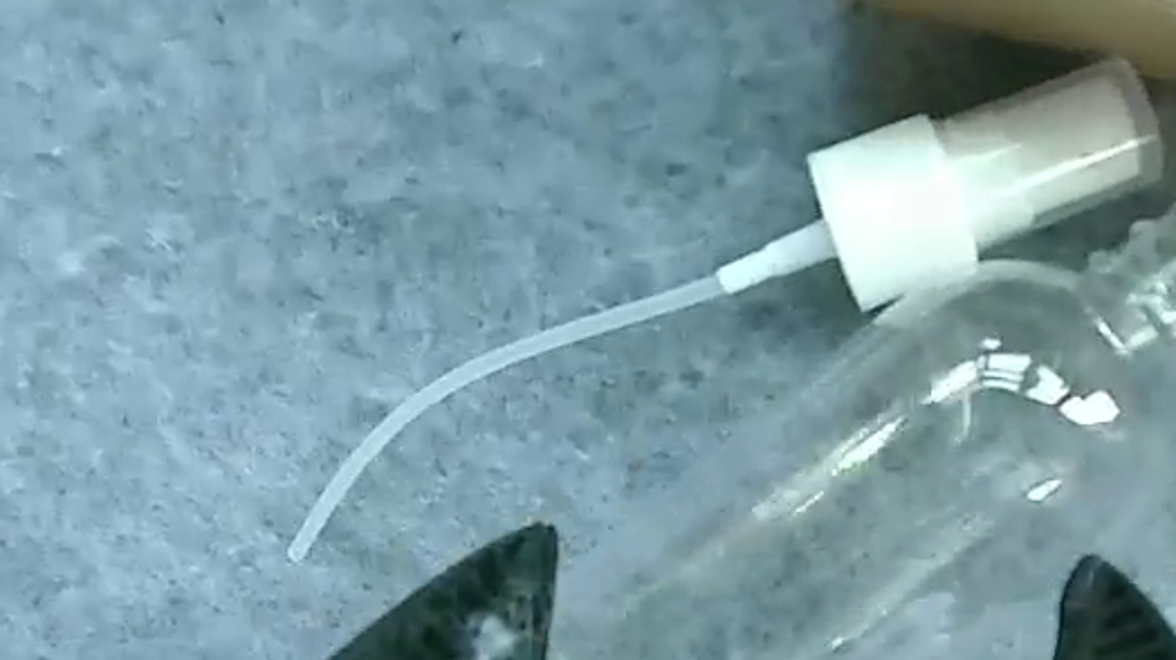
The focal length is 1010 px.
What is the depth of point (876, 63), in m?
0.143
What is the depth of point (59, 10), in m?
0.175
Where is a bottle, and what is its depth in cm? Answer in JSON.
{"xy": [793, 598], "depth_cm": 15.4}
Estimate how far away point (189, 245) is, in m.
0.175
